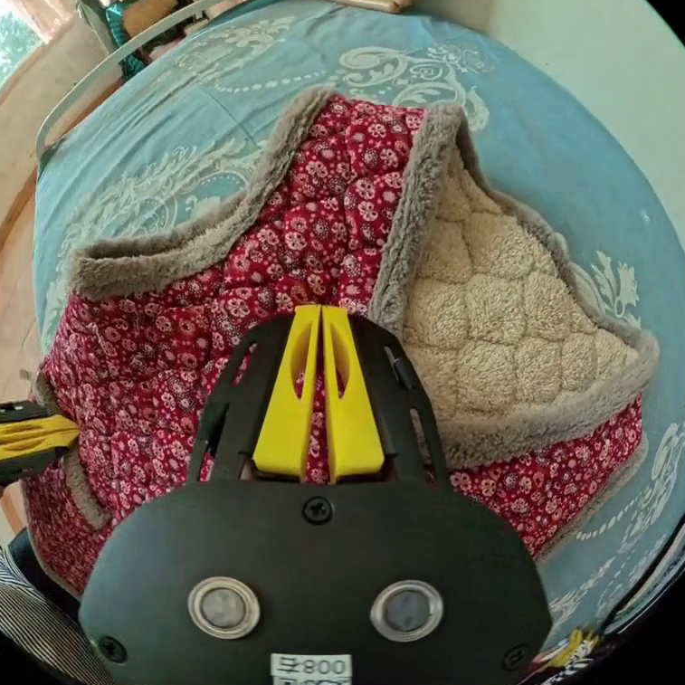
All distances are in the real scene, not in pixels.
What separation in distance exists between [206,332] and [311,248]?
0.089 m

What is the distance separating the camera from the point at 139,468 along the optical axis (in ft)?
0.471

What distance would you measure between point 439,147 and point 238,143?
7.99 inches

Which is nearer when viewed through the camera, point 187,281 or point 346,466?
point 346,466

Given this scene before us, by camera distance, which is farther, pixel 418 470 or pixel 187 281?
pixel 187 281

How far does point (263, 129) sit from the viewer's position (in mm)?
195

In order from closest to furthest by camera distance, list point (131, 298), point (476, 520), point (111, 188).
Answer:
point (476, 520), point (131, 298), point (111, 188)

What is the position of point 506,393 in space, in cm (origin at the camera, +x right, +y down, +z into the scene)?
(11.3, 3.7, 15.4)

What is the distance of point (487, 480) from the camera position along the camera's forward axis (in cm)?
13.9

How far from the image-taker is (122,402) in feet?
0.479

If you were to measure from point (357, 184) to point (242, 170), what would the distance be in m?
0.130

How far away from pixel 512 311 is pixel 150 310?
254 millimetres

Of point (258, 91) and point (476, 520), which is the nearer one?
point (476, 520)

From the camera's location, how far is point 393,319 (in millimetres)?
157

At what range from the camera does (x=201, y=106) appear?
20.3cm

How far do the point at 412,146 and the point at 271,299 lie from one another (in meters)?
0.138

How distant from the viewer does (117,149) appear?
8.07 inches

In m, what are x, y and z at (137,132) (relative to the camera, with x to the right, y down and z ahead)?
(-0.294, -0.299, 0.206)

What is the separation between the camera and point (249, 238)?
0.512 ft

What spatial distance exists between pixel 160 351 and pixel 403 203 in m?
0.193

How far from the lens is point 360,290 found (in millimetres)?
156

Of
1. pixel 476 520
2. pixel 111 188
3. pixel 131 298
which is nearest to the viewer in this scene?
pixel 476 520

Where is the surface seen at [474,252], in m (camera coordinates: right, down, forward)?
(0.094, -0.061, 0.158)
